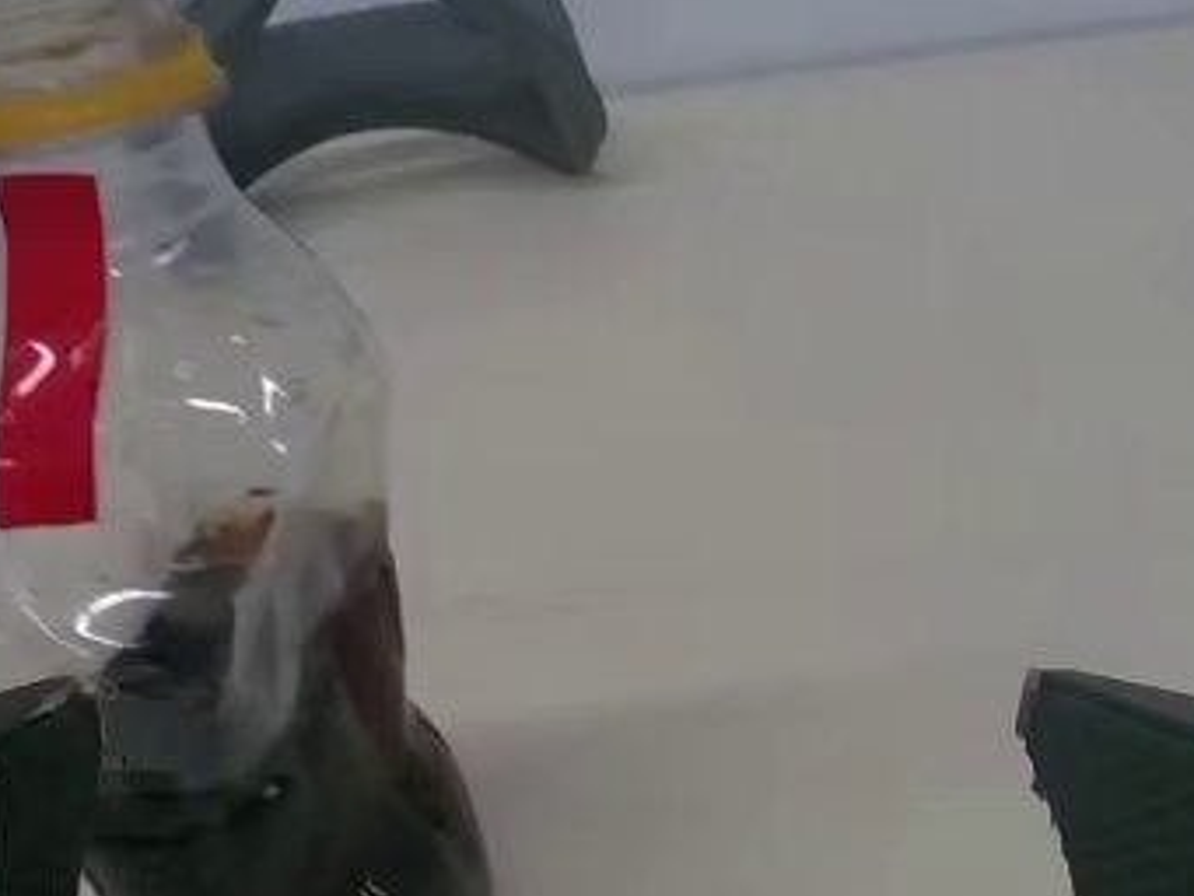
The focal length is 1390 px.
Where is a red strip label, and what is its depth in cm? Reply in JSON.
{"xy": [50, 211], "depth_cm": 14.6}
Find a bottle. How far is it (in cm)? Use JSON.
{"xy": [152, 449], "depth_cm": 15.1}
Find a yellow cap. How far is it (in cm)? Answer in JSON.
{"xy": [173, 82], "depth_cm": 14.6}
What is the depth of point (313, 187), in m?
0.541
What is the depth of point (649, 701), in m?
0.262
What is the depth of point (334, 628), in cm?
17.5
